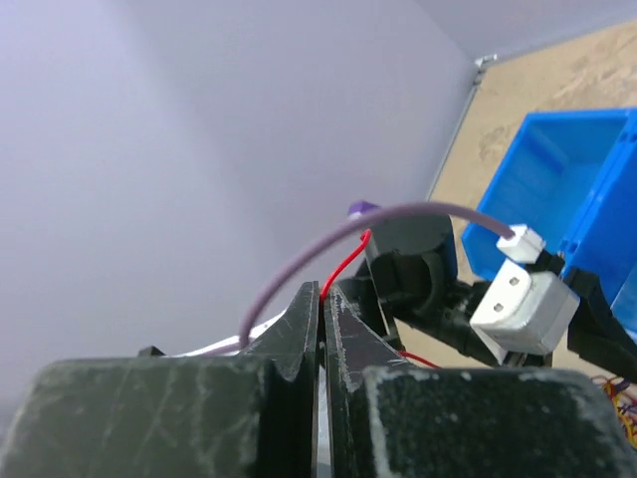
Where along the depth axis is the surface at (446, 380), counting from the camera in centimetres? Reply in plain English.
The depth at the surface at (446, 380) is 3.2 centimeters.
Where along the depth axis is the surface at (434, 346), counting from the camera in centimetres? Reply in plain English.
The depth at the surface at (434, 346) is 66.4 centimeters.
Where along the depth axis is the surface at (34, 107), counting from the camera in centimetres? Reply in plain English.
The depth at the surface at (34, 107) is 56.0 centimeters.
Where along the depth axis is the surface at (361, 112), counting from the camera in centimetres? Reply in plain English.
The depth at the surface at (361, 112) is 79.7 centimeters.
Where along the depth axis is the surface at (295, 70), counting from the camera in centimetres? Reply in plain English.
The depth at the surface at (295, 70) is 72.5 centimeters.
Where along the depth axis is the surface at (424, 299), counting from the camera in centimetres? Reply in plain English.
The depth at the surface at (424, 299) is 31.3 centimeters.
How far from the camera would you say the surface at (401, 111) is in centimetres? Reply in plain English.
The surface at (401, 111) appears at a camera distance of 84.0 centimeters.
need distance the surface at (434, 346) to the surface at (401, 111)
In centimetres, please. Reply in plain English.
The direct distance between the surface at (434, 346) and the surface at (401, 111) works out to 49.2 centimeters.
